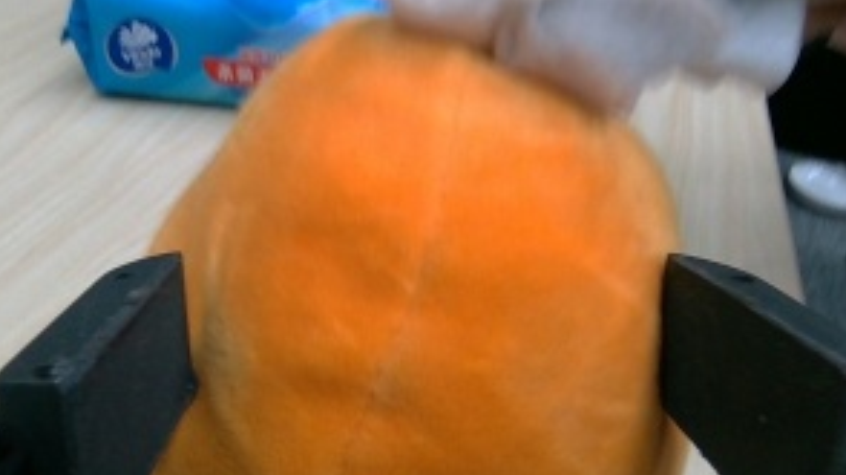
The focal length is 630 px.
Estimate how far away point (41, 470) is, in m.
0.062
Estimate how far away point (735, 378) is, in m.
0.075
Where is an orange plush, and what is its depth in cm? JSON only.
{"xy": [427, 444], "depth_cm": 7.7}
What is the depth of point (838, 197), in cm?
135.4
